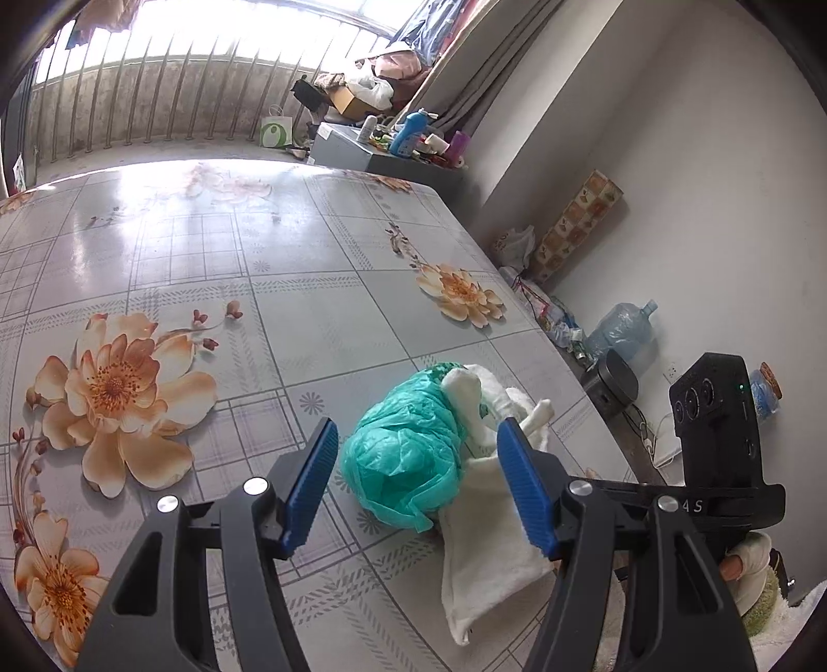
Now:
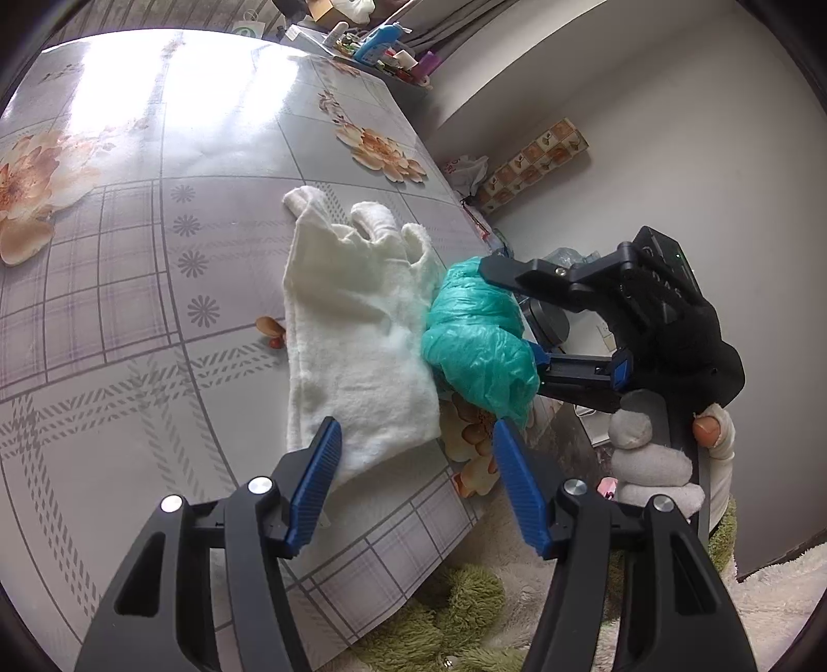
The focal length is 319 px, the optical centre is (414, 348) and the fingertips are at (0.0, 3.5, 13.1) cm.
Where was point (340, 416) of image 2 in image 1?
[484, 566]
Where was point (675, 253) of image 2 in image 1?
[738, 383]
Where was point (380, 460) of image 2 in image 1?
[512, 592]
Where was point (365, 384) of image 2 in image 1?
[501, 541]
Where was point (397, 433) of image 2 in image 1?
[524, 572]
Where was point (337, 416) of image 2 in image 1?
[481, 566]
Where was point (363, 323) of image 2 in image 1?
[500, 498]
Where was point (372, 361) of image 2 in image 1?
[506, 523]
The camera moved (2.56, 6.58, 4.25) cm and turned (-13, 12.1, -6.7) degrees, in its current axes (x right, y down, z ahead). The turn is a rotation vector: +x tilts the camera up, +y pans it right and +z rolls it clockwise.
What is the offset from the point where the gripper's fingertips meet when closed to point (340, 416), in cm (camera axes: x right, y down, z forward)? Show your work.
In image 1: (484, 566)
Lens distortion: too large to triangulate
Depth by eye: about 12.8 cm
Right of the camera = (x - centre x) * depth / focal length = (340 - 414) * 12.8 / 319 = -3.0 cm
Down from the camera = (y - centre y) * depth / focal length = (416 - 348) * 12.8 / 319 = 2.7 cm
Offset = (right, down, depth) - fingertips = (-3.0, 2.7, 12.8) - (0.0, 3.5, 13.1) = (-3.0, -0.8, -0.3) cm
Would closing now pinch that exact spot? maybe
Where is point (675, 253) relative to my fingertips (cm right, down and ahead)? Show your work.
In image 1: (738, 383)
Lens distortion: too large to triangulate
Depth by eye: about 15.1 cm
Right of the camera: about 17.4 cm
Down from the camera: about -6.3 cm
Offset = (right, down, depth) - fingertips = (17.4, -6.3, 15.1) - (0.0, 3.5, 13.1) = (17.4, -9.8, 2.0) cm
Would closing now pinch that exact spot? no
